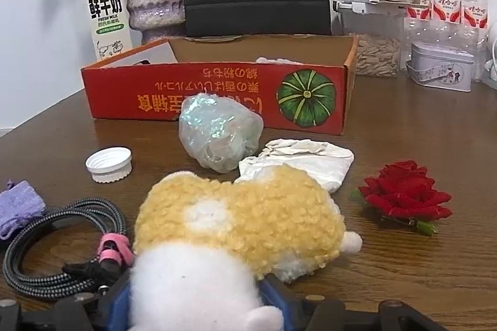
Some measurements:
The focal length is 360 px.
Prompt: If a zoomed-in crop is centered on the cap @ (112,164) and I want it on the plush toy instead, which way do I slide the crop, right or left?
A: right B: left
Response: A

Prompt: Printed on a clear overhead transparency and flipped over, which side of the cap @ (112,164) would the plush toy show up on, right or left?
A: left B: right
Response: A

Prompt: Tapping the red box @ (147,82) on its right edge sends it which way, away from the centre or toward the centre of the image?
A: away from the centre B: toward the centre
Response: A

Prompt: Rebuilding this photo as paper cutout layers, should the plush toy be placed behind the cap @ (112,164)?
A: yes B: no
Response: B

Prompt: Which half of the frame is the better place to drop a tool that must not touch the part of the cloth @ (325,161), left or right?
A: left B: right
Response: A

